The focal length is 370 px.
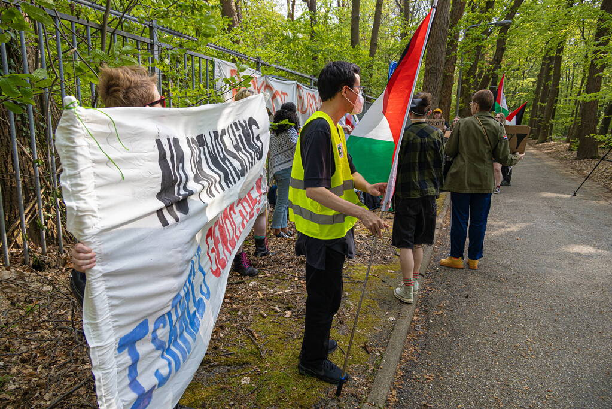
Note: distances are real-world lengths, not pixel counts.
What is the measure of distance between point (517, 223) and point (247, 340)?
6.71 m

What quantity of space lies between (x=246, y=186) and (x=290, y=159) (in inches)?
79.6

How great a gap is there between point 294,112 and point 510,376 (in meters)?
4.12

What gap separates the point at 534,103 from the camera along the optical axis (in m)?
33.0

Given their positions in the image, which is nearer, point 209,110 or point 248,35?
point 209,110

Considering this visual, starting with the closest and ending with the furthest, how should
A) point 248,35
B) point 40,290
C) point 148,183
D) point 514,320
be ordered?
point 148,183 → point 40,290 → point 514,320 → point 248,35

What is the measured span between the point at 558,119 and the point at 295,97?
28936mm

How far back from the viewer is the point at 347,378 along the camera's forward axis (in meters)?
2.82

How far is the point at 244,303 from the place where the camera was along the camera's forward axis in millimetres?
3803

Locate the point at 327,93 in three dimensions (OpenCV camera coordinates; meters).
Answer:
(0.14, -0.73, 2.46)

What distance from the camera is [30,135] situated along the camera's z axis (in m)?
3.21

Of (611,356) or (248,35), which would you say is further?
(248,35)

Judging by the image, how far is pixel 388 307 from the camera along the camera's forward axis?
4027mm

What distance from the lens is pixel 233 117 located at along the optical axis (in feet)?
11.3

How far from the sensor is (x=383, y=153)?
2.80 m

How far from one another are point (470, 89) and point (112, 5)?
60.8 ft

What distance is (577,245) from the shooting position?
6477 mm

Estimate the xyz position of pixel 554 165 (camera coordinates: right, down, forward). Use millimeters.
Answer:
(11575, -1809, 17359)

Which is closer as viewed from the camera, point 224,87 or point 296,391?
point 296,391

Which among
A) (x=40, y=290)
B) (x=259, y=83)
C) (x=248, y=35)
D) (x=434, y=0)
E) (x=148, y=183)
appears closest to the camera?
(x=148, y=183)

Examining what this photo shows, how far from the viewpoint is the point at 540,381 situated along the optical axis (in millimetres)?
3004

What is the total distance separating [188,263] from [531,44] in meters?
25.6

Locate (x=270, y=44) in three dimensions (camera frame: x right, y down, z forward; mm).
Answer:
(-1419, -6444, 15000)
